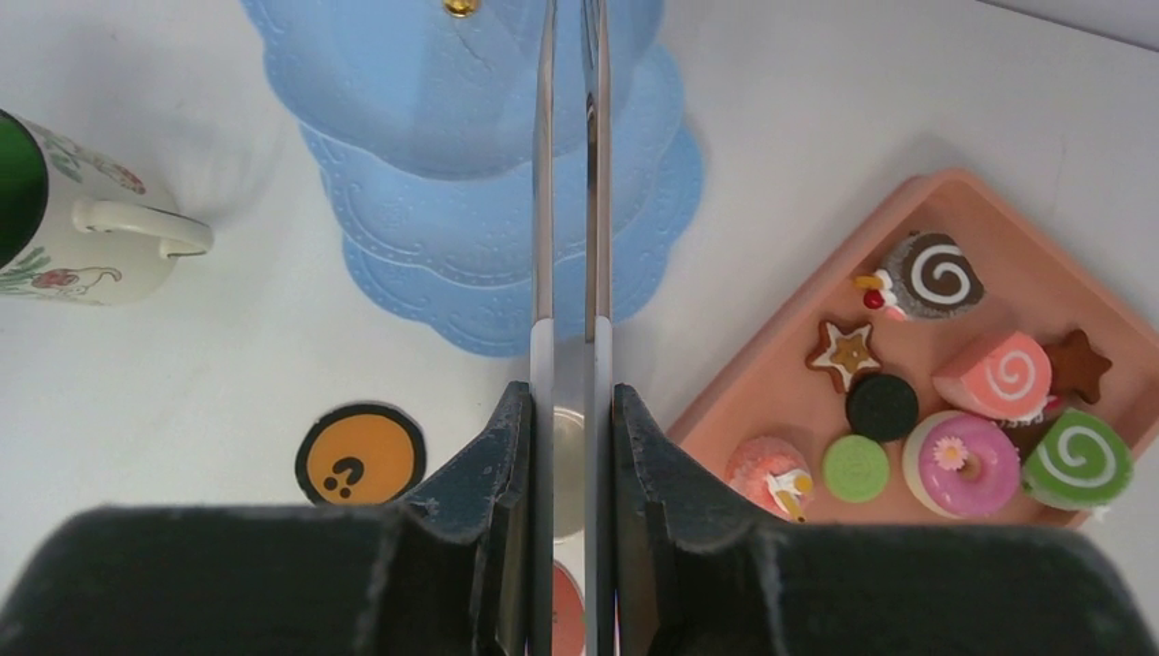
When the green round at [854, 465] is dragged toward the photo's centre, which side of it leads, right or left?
left
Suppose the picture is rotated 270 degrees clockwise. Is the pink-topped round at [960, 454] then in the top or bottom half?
top
